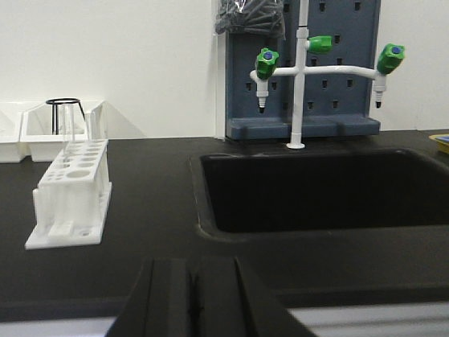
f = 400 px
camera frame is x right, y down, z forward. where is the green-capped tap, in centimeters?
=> (37.8, -23.5, 76.1)
